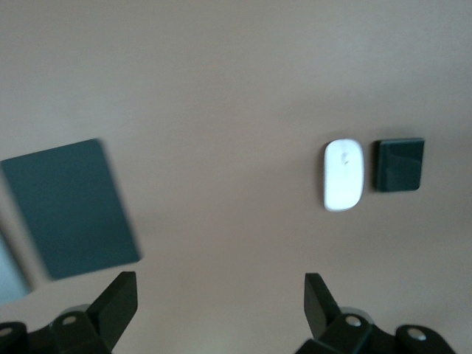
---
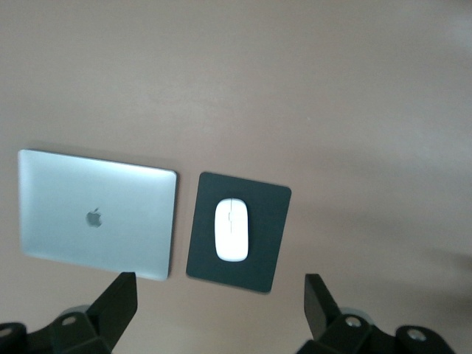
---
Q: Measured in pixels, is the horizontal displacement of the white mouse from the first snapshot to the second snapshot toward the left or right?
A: Left.
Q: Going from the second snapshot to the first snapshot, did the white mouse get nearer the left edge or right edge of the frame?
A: Right edge.
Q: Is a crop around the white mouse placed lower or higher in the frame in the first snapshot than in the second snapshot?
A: Higher.
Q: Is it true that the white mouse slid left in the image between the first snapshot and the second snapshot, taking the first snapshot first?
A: Yes.
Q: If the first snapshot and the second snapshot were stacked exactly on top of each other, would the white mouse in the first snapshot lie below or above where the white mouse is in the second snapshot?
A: Above.
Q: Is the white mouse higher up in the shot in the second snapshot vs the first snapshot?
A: No.
